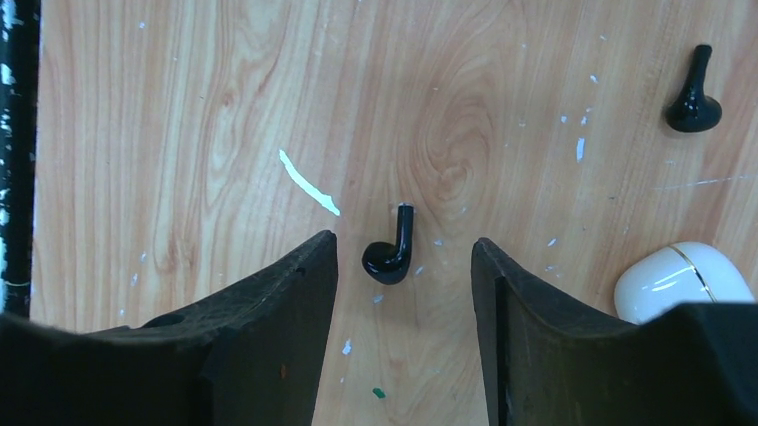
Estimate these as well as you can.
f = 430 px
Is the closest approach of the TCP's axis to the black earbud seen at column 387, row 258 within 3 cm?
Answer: Yes
